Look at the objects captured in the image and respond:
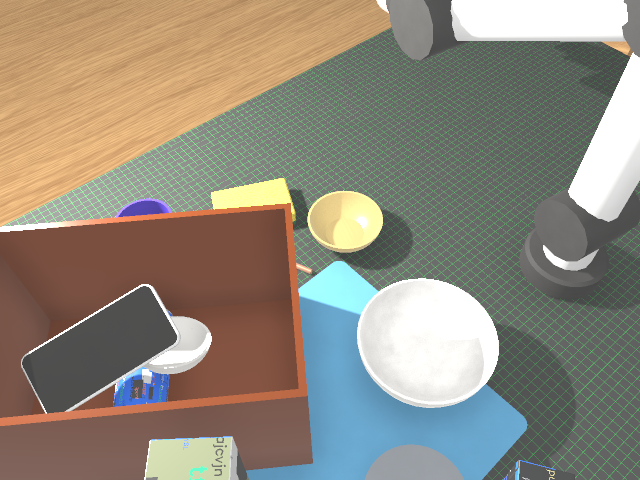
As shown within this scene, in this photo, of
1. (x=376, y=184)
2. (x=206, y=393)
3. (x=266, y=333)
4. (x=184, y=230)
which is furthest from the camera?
(x=376, y=184)

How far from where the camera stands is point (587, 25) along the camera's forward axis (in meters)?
0.488

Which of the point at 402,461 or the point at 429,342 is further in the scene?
the point at 429,342

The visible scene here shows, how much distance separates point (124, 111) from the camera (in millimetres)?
1880

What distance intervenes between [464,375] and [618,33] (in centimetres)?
36.0

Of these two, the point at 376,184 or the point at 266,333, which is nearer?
the point at 266,333

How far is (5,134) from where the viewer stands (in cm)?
182.1

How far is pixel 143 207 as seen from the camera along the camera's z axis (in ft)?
2.311

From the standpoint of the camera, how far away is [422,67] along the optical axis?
38.69 inches

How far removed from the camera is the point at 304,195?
810mm

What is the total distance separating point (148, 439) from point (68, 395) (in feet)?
0.358

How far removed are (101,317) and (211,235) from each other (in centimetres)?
13.1

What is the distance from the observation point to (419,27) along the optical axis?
1.904 ft

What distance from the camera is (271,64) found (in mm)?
2020

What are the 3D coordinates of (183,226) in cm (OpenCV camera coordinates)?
(-13.5, -1.3, 57.7)

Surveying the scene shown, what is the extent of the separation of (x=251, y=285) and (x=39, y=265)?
0.223 meters

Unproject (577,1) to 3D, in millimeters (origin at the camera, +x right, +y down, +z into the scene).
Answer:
(213, -198, 485)
